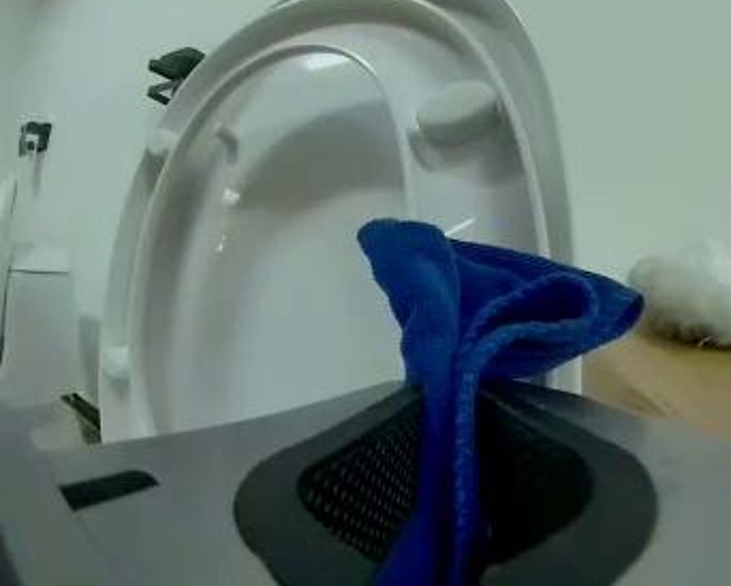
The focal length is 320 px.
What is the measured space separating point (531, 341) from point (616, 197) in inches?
19.42

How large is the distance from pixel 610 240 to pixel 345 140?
0.450 m

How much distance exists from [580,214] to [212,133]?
529mm

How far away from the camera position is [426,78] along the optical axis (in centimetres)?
15.6

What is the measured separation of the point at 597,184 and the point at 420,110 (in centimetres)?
45.0

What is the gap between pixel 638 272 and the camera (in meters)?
0.279

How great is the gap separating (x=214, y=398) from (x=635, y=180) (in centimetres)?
64.5

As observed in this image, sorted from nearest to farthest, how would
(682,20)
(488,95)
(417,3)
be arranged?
(488,95)
(417,3)
(682,20)

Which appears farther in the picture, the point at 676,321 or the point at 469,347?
the point at 676,321

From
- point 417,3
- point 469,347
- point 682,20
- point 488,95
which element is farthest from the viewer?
point 682,20

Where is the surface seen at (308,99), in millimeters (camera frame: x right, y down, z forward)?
(-61, -175, 270)

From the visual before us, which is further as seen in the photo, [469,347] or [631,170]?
[631,170]

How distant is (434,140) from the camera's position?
0.144 meters

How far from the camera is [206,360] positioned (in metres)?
0.309

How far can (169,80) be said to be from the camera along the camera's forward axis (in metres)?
0.724

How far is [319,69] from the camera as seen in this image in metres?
0.266

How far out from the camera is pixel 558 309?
0.101 m

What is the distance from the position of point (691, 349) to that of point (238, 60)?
1.543 feet

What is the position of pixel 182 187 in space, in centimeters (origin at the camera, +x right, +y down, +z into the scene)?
(-19.3, -9.9, 31.6)

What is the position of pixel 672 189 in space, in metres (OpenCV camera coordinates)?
(0.506, -0.152, 0.362)

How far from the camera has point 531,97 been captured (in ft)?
0.497

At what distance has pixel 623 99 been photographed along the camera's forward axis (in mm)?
366

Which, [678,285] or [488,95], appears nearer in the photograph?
[488,95]
